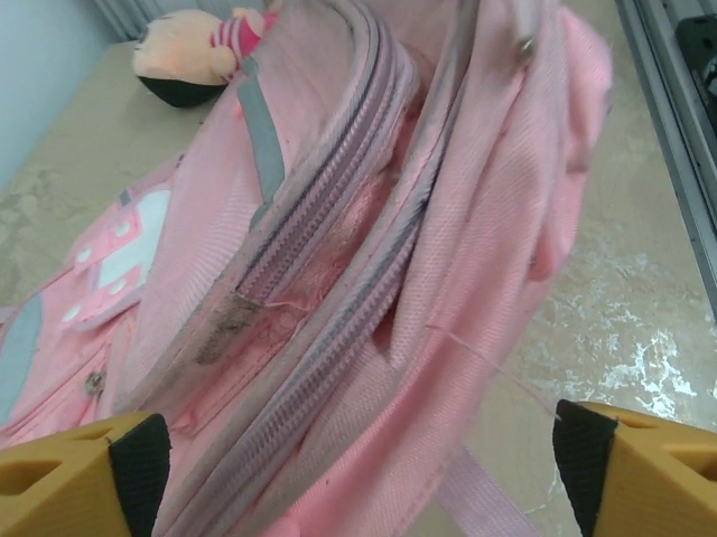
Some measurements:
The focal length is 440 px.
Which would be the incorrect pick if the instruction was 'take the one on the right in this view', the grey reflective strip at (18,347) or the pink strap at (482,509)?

the grey reflective strip

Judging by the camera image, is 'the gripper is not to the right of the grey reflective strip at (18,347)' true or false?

false

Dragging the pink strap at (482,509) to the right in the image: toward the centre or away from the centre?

away from the centre

